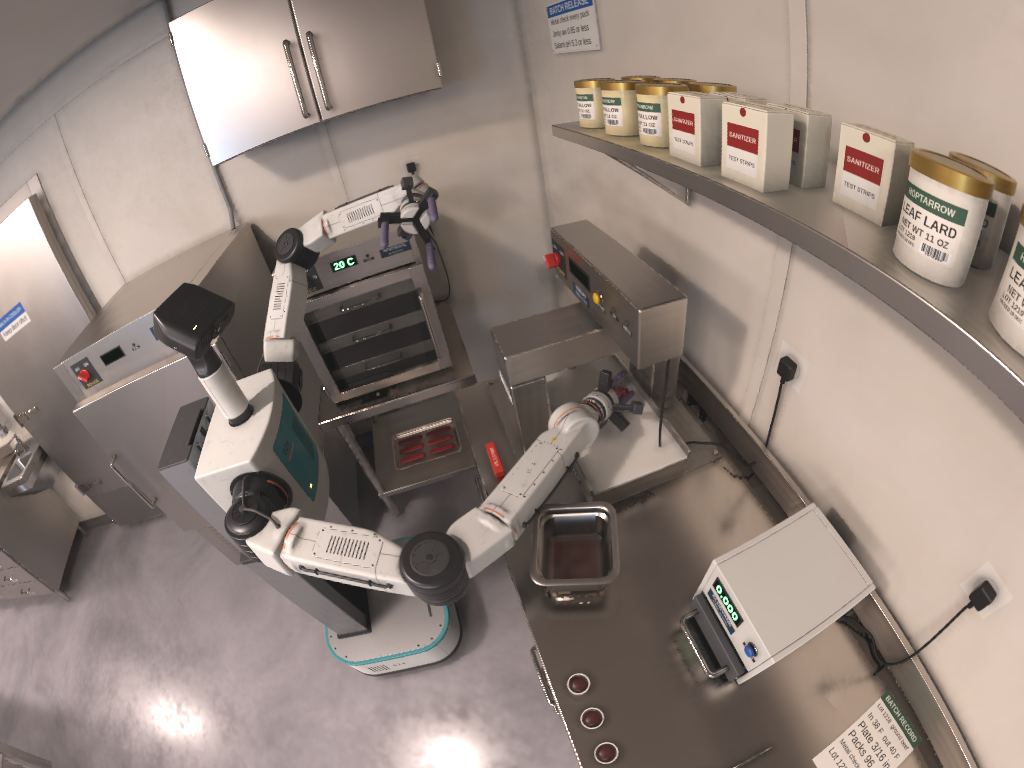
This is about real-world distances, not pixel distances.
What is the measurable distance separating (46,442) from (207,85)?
2388 mm

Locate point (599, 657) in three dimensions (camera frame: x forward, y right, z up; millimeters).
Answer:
(686, 159, -498)

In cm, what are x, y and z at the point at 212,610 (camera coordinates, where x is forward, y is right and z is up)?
(170.0, -155.0, -117.2)

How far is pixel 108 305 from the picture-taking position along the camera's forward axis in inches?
48.47

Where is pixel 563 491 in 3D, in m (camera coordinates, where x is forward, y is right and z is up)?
(0.973, 0.117, -0.243)

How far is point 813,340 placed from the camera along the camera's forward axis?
656mm

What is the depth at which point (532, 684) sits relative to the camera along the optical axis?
1.38 metres

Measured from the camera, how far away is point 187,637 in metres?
1.57

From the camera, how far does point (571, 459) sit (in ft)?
2.71

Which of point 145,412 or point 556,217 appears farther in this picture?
point 556,217

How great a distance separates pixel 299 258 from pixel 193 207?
887 millimetres

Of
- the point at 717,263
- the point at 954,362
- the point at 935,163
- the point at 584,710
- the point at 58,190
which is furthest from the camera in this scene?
the point at 58,190

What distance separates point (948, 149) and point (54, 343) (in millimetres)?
3003

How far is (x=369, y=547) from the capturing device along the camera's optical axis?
66.5 cm

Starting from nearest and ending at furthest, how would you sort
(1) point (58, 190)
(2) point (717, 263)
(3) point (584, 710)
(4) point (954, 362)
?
(4) point (954, 362) → (3) point (584, 710) → (2) point (717, 263) → (1) point (58, 190)

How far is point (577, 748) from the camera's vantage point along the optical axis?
0.56 meters

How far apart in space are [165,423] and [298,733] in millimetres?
1332

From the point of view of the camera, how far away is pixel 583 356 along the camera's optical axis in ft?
2.99

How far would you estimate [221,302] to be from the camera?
69.7cm

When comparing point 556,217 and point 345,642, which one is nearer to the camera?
point 345,642

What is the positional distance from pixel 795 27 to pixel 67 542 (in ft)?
13.84

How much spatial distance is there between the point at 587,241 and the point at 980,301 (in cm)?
77.1
